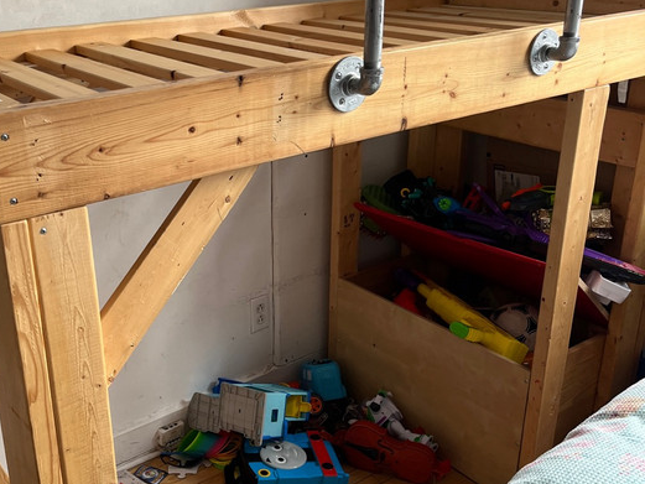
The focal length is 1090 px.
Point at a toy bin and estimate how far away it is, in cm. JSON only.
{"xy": [450, 378], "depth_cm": 279.8}
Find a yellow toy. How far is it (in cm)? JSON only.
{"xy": [471, 322], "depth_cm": 280.3}
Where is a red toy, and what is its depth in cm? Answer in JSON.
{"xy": [388, 453], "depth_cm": 282.3}
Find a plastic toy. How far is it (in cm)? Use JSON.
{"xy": [270, 441], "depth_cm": 288.5}
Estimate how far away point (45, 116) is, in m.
1.71
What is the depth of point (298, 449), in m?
2.86
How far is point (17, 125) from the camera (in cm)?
168.9
